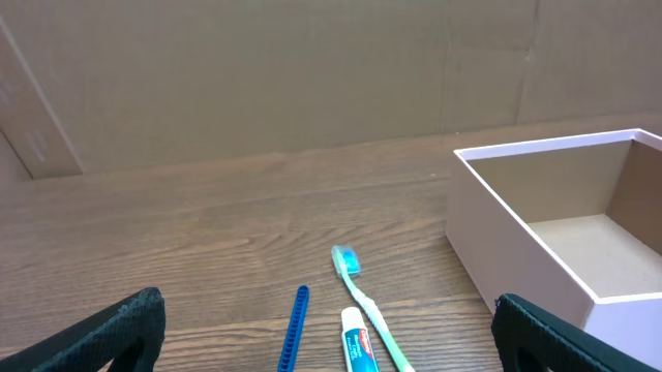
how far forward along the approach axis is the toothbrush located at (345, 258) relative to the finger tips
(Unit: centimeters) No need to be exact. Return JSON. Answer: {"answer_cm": 20}
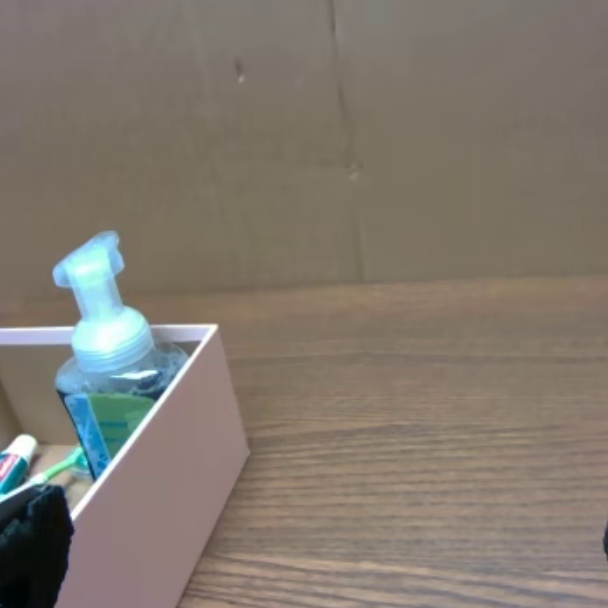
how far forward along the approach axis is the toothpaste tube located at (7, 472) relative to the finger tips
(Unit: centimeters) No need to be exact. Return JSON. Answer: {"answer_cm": 23}
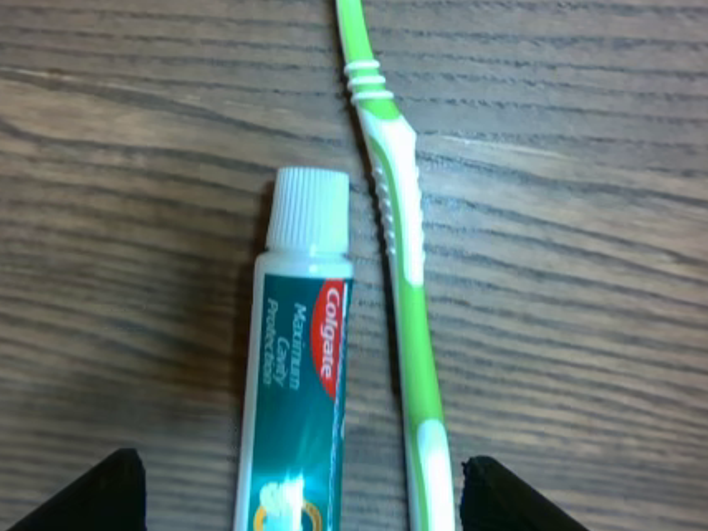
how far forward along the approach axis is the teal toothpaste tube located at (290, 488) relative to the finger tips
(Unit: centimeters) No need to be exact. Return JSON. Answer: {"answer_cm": 1}
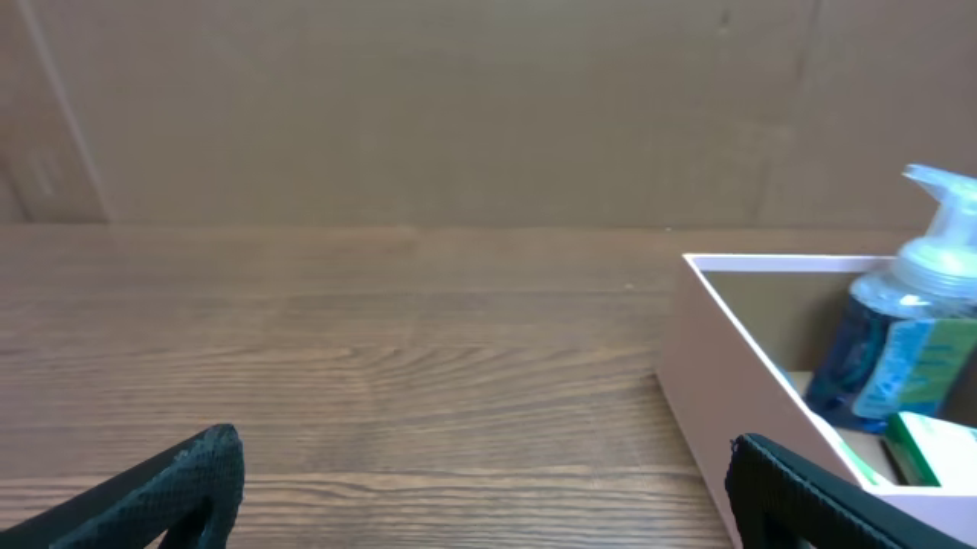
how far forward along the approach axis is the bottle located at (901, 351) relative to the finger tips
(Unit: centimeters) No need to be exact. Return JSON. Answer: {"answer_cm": 17}
